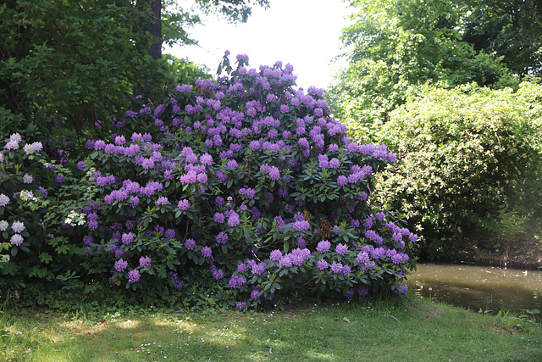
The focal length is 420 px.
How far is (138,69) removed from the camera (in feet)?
21.0

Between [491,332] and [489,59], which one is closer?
[491,332]

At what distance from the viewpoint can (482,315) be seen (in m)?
5.39

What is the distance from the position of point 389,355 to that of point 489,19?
1998 centimetres

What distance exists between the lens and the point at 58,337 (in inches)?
148

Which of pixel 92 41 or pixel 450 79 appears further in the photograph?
pixel 450 79

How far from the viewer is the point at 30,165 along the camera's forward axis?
16.2ft

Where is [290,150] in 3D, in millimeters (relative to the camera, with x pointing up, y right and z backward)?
(415, 271, -5766)

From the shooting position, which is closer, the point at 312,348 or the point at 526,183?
the point at 312,348

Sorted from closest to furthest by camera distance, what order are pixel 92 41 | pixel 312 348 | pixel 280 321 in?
pixel 312 348 → pixel 280 321 → pixel 92 41

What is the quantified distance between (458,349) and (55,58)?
5672 millimetres

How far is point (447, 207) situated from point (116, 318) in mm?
8884

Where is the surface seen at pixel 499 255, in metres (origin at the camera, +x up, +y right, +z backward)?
(-2.08, 6.36, -11.78)

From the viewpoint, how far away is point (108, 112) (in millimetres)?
6164

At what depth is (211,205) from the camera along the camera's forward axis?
552 centimetres

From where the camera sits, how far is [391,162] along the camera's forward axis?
19.3 feet

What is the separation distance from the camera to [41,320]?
4207mm

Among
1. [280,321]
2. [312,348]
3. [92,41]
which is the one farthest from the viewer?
[92,41]

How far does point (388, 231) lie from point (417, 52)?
1441 centimetres

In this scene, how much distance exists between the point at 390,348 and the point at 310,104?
3.65 meters

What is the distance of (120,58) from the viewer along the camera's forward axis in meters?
5.61

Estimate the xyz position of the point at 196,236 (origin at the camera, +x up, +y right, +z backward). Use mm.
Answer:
(-678, -923, -5211)

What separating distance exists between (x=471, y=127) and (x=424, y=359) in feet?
25.5
